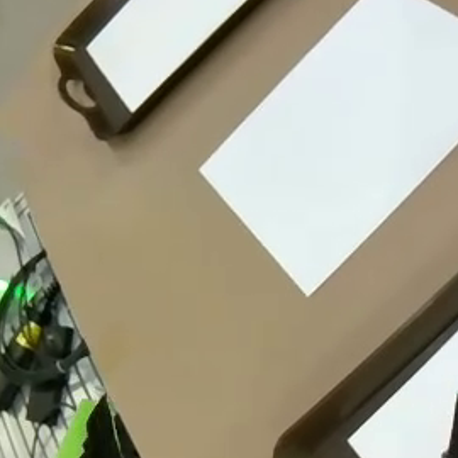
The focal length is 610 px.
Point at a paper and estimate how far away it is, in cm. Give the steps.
Position in the image: (389, 92)
Edges: (254, 233), (457, 19)
Size in pixels = sqrt((457 - 254)**2 + (233 - 19)**2) = 295 px
Physical size ~ 29.4 cm
Distance = focal length * physical size / size in pixels = 610 * 29.4 / 295 = 60.8 cm
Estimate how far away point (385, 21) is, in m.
0.610
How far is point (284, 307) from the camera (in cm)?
55.1
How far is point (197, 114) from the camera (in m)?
0.698
